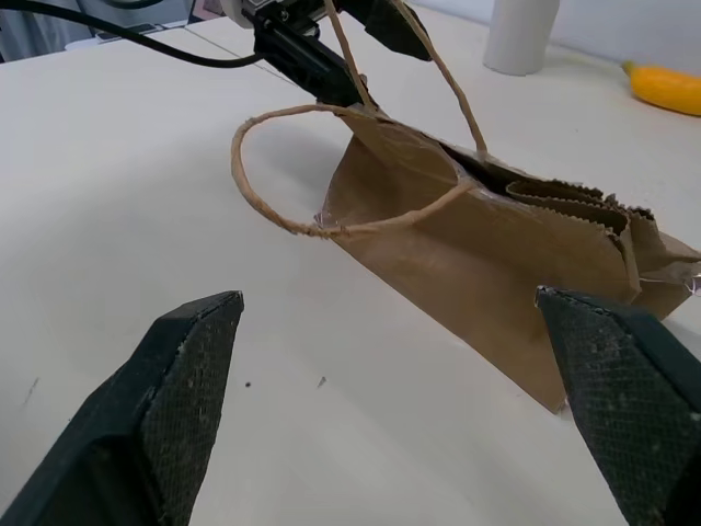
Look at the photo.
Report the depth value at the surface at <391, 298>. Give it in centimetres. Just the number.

27.6

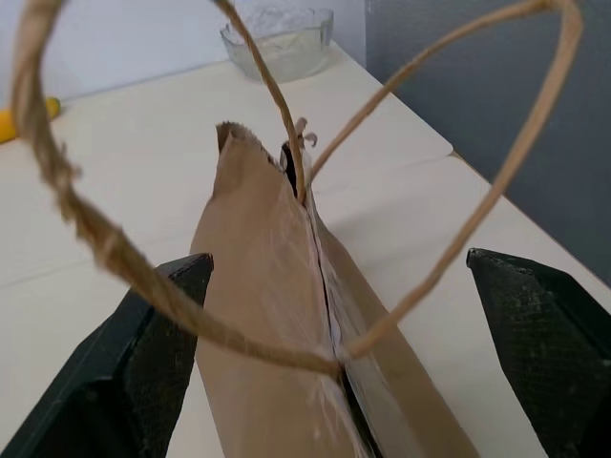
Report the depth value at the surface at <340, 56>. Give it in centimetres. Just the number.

60.1

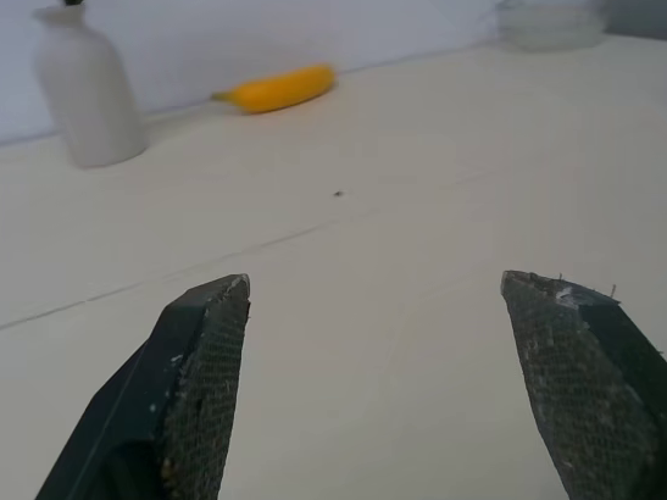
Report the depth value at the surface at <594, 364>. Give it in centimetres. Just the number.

6.8

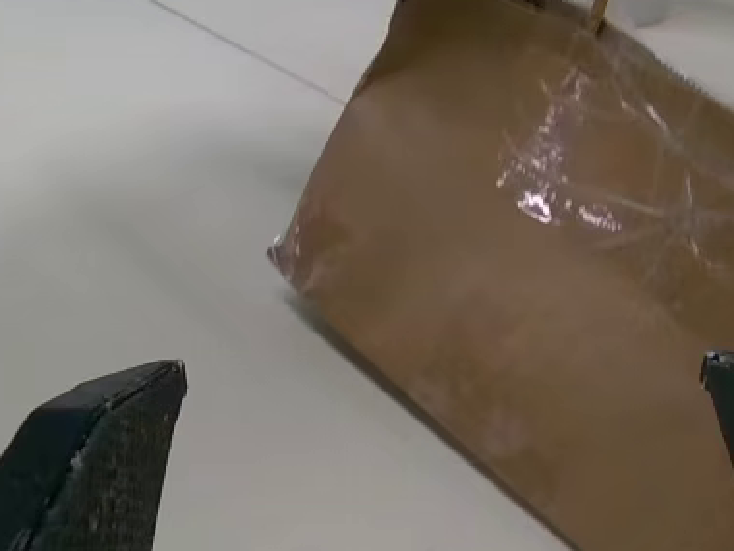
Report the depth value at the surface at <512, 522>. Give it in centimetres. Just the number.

23.4

